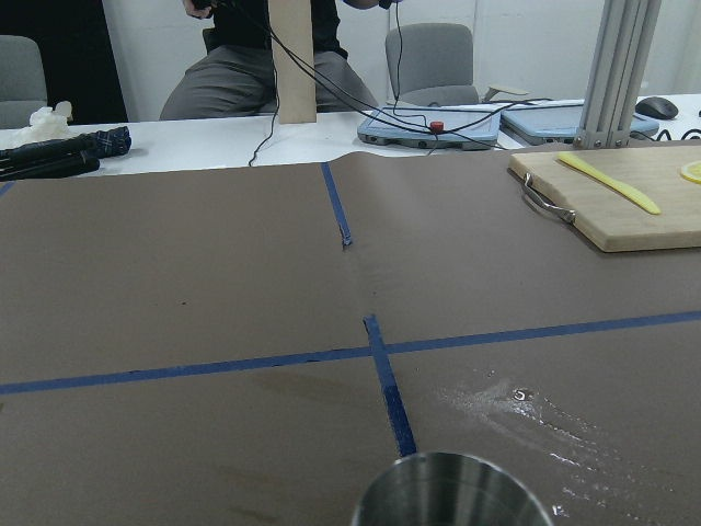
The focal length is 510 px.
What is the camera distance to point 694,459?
273 millimetres

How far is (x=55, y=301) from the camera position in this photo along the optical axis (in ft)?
1.366

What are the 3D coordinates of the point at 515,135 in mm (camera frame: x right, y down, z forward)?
(361, -287, 1120)

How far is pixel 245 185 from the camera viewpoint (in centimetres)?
62.6

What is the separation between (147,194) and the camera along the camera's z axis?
0.608m

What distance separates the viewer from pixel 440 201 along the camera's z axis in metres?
0.577

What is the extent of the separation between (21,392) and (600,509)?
1.135 ft

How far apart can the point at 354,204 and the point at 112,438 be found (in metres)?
0.357

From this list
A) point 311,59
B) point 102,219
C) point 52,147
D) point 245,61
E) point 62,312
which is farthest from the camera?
point 245,61

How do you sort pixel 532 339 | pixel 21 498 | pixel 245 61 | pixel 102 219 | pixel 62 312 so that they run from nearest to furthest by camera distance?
pixel 21 498 → pixel 532 339 → pixel 62 312 → pixel 102 219 → pixel 245 61

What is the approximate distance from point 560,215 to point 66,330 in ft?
1.521

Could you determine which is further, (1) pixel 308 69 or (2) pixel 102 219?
(1) pixel 308 69

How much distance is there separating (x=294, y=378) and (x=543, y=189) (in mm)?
385

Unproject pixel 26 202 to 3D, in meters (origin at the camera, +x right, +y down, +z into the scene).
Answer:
(-0.380, -0.075, 0.595)

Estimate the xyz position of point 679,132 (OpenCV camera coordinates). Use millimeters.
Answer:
(744, -303, 1149)

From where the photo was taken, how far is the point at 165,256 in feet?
1.570

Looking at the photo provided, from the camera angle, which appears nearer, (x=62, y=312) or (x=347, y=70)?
(x=62, y=312)

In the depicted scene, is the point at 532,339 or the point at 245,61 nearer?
the point at 532,339

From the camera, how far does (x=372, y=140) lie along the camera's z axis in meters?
1.094

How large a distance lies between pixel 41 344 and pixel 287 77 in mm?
976

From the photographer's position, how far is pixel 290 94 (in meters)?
1.223

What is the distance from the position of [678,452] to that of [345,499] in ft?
0.603

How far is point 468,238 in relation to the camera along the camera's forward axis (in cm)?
49.7
